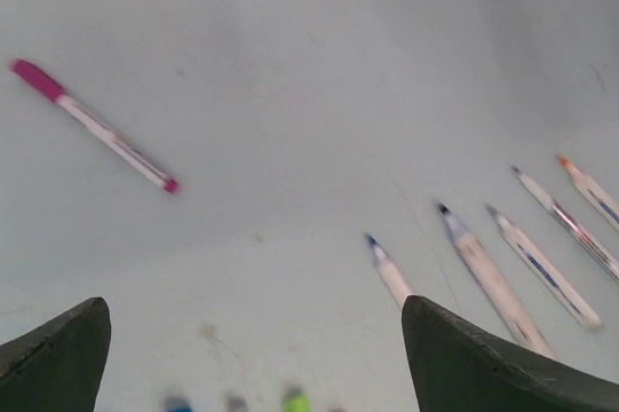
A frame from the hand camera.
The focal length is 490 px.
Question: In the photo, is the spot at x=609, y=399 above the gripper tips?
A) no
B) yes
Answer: A)

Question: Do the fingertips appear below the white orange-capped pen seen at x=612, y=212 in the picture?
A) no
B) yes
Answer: B)

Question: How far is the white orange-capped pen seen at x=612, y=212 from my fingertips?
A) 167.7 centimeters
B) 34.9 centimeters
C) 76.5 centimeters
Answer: B)

